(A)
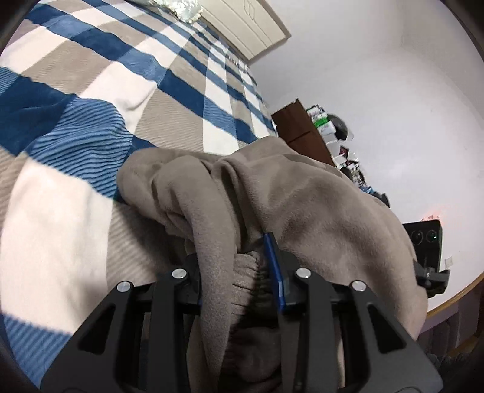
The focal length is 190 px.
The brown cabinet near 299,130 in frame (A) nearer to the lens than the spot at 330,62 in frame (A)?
Yes.
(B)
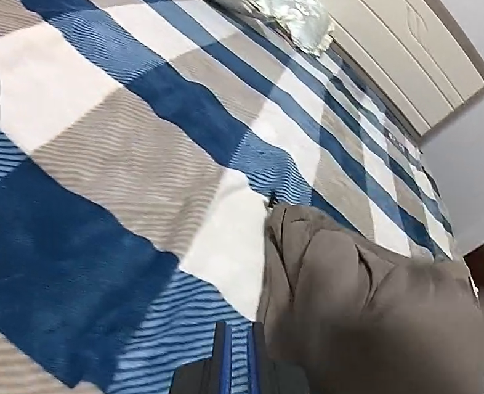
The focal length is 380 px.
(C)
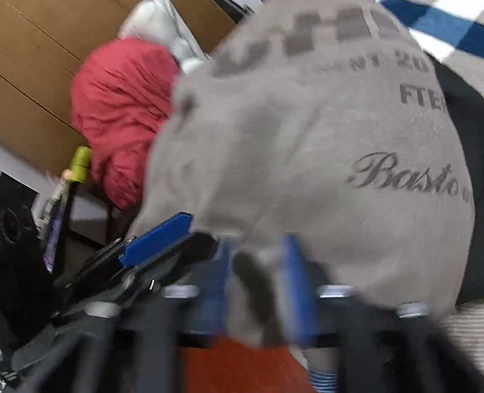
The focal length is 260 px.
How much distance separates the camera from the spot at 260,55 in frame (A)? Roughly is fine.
145 cm.
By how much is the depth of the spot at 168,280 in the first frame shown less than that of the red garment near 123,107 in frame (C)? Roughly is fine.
74 cm.
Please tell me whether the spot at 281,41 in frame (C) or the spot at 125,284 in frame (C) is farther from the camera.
The spot at 281,41 in frame (C).
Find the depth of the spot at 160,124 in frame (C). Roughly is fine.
84 cm.
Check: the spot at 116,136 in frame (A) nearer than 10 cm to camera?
No.
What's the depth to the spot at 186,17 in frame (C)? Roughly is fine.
141 cm.
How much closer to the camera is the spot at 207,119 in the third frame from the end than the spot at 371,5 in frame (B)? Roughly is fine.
98 cm.
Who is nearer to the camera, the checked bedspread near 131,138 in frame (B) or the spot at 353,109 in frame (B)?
The checked bedspread near 131,138 in frame (B).
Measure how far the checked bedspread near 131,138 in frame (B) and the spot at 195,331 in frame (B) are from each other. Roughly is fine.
20 cm.
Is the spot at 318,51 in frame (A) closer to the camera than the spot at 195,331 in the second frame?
No.
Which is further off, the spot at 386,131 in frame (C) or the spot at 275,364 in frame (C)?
The spot at 275,364 in frame (C).
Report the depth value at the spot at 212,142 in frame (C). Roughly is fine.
15 cm.
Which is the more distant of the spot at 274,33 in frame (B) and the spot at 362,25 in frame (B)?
The spot at 362,25 in frame (B).
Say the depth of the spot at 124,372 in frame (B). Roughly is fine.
21 cm.
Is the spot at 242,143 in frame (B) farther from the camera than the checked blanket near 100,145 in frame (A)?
Yes.
